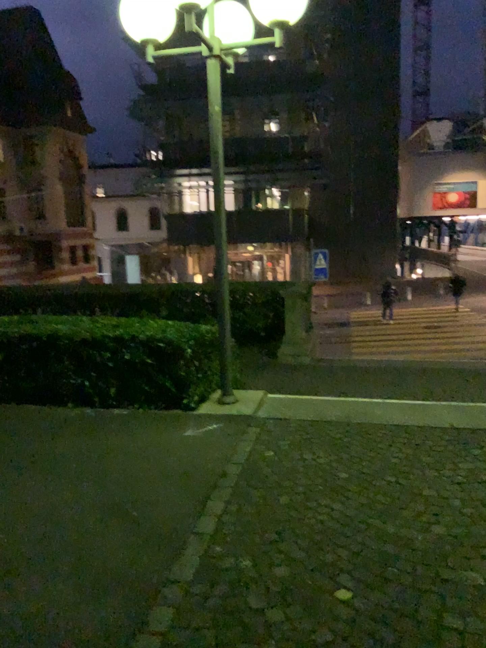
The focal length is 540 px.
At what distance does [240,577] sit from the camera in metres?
2.58

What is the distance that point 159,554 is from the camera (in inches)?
109

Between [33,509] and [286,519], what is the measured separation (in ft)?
5.12

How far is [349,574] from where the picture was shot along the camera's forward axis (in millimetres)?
2578

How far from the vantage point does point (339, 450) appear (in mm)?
4113

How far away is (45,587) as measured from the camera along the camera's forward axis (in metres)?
2.55

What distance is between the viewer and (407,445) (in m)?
4.16

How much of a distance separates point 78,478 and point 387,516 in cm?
208

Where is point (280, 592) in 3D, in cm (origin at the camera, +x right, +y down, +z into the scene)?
(18, 126, 246)

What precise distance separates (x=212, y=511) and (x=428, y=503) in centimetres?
130

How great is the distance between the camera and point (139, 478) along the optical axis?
3705 millimetres

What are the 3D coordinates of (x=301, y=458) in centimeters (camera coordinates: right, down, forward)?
(44, 104, 398)

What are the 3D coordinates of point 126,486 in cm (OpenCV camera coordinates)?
(-77, 112, 359)

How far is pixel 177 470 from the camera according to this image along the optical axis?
3803mm

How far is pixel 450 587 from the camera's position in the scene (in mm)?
2467
